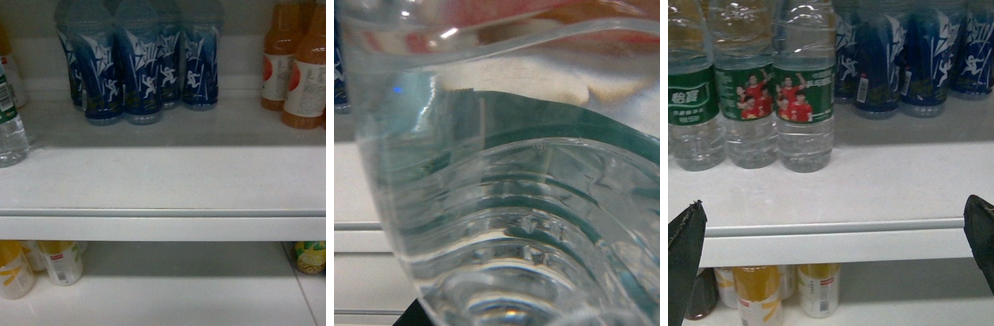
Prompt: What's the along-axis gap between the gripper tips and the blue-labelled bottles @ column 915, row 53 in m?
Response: Roughly 0.366 m ahead of the tips.

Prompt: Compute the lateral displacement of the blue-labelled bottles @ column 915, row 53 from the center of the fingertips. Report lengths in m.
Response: Looks like 0.146 m right.

